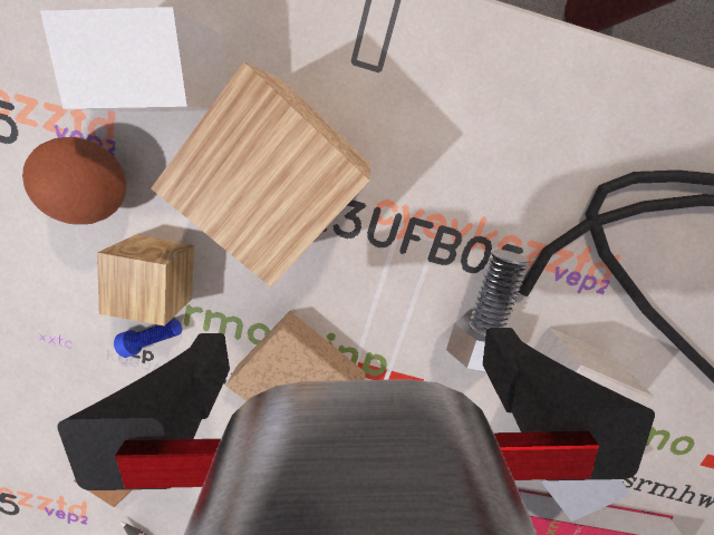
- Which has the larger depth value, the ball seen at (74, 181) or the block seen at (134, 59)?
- I think the ball.
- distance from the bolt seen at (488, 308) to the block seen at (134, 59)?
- 19.5 cm
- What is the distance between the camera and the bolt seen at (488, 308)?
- Estimated at 21.9 cm.
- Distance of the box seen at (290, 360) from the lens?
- 23.5 cm.
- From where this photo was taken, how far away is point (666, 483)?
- It's roughly 28.0 cm from the lens.
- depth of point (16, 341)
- Around 26.4 cm.
